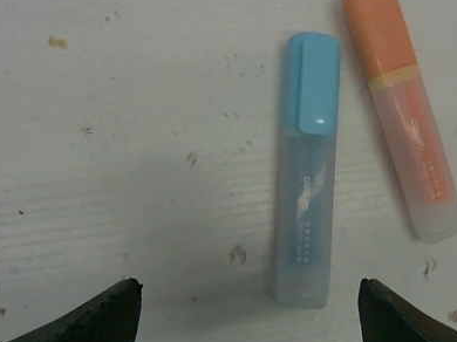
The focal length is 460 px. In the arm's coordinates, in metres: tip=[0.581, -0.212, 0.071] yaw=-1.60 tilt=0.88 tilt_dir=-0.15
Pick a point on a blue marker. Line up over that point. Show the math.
Blue marker: at (304, 197)
Spot straight below the gripper: (243, 271)
Offset right in the picture ≈ 0.024 m
Offset up in the picture ≈ 0.032 m
Picture right, in the arm's axes = (cos(yaw), sin(yaw)) = (cos(-1.60), sin(-1.60)) = (-0.029, -1.000)
Picture up, in the arm's axes = (-sin(yaw), cos(yaw)) = (1.000, -0.029)
Move = offset right * picture right + offset up * picture up = 0.024 * (-0.029, -1.000) + 0.032 * (1.000, -0.029) = (0.031, -0.025) m
New position = tip + move = (0.581, -0.212) + (0.031, -0.025) = (0.612, -0.237) m
Distance to move = sqrt(0.031^2 + (-0.025)^2) = 0.040 m
Already lined up (within 0.02 m)? 0.040 >= 0.02, so no
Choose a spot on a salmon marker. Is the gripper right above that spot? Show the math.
Salmon marker: at (410, 150)
Spot straight below the gripper: (243, 271)
Offset right in the picture ≈ 0.071 m
Offset up in the picture ≈ 0.053 m
Picture right, in the arm's axes = (cos(yaw), sin(yaw)) = (cos(-1.60), sin(-1.60)) = (-0.029, -1.000)
Picture up, in the arm's axes = (-sin(yaw), cos(yaw)) = (1.000, -0.029)
Move = offset right * picture right + offset up * picture up = 0.071 * (-0.029, -1.000) + 0.053 * (1.000, -0.029) = (0.051, -0.073) m
New position = tip + move = (0.581, -0.212) + (0.051, -0.073) = (0.632, -0.285) m
Distance to move = sqrt(0.051^2 + (-0.073)^2) = 0.089 m
Lined up (within 0.02 m)? 0.089 >= 0.02, so no
